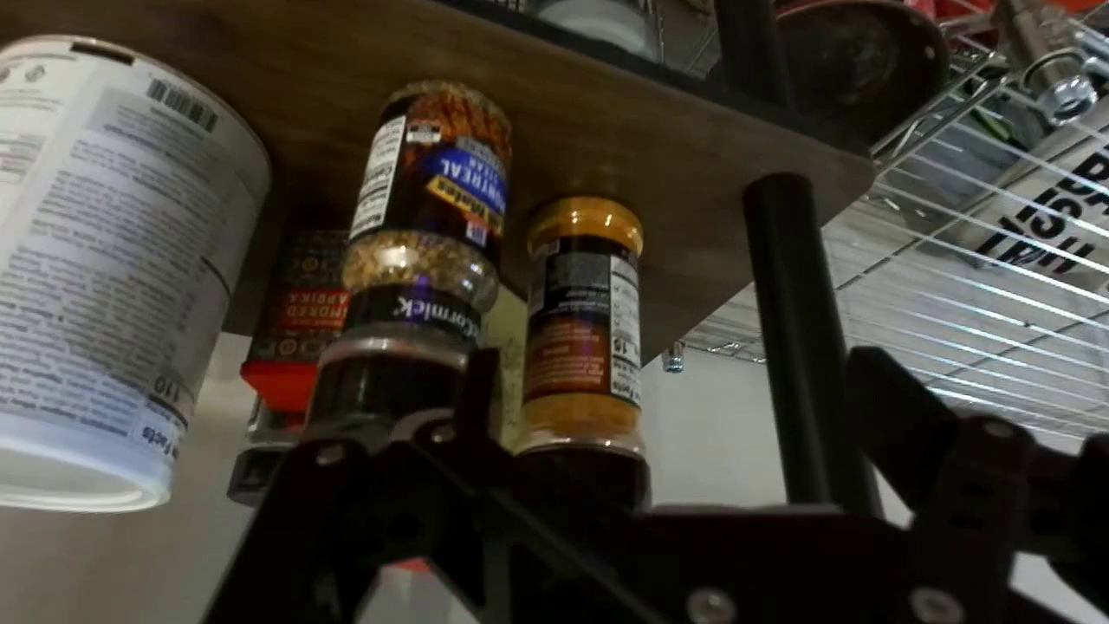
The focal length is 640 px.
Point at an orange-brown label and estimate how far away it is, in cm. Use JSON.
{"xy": [580, 328], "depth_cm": 26.5}
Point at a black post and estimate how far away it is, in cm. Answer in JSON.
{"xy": [794, 321], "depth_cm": 24.1}
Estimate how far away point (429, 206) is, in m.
0.213
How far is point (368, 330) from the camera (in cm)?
19.7
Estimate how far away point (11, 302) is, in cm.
18.3
